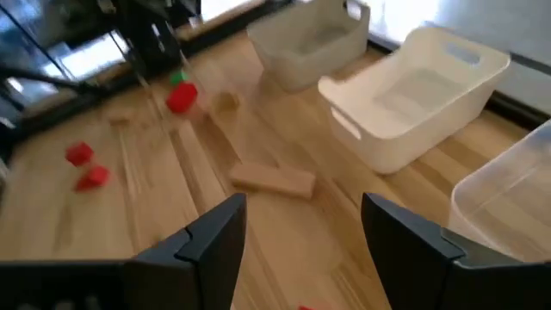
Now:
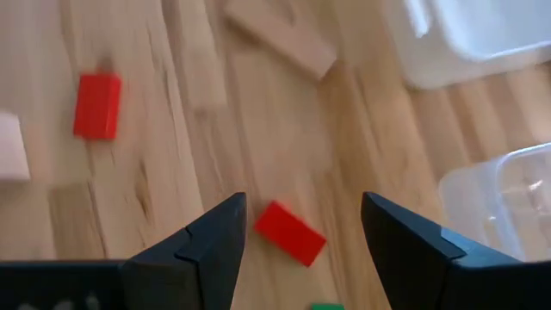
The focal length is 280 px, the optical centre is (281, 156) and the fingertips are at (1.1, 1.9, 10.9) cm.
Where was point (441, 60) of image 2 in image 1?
[380, 147]
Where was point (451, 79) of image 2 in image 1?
[411, 157]
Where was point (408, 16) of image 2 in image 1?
[348, 132]
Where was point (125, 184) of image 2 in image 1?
out of view
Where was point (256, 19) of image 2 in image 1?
[252, 175]
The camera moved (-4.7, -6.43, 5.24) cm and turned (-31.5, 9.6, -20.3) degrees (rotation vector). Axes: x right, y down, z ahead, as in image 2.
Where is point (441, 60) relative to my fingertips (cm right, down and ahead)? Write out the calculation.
Match in image 1: (380, 147)
Lens distortion: small
Corrected for the turn = (380, 147) rotated by (31.5, -9.6, 20.3) degrees = (366, 14)
Parallax in x = 366 - 441 = -75 px
Pixels from centre = 366 - 281 = 85 px
Depth = (focal length * move right - pixels from centre * move ahead) / parallax = (280 * (-4.7) - 85 * 5.24) / (-75) = (-1316 - 445.4) / (-75) = -1761.4 / (-75) = 23.5 cm
Right of the camera ~ 13.6 cm
Down from the camera ~ -8.1 cm
From the fingertips = (right, down, depth) - fingertips = (13.6, -8.1, 23.5) - (1.1, 1.9, 10.9) = (12.5, -10.0, 12.6) cm
Is that point where the fingertips would close? no
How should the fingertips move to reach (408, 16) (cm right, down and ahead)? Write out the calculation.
Match in image 1: (348, 132)
Lens distortion: small
Corrected for the turn = (348, 132) rotated by (31.5, -9.6, 20.3) degrees = (344, -19)
Parallax in x = 344 - 408 = -64 px
Pixels from centre = 344 - 281 = 63 px
Depth = (focal length * move right - pixels from centre * move ahead) / parallax = (280 * (-4.7) - 63 * 5.24) / (-64) = (-1316 - 330.12) / (-64) = -1646.12 / (-64) = 25.7 cm
Right of the camera ~ 11.9 cm
Down from the camera ~ -12.9 cm
From the fingertips = (right, down, depth) - fingertips = (11.9, -12.9, 25.7) - (1.1, 1.9, 10.9) = (10.8, -14.8, 14.8) cm
Is that point where the fingertips would close? no
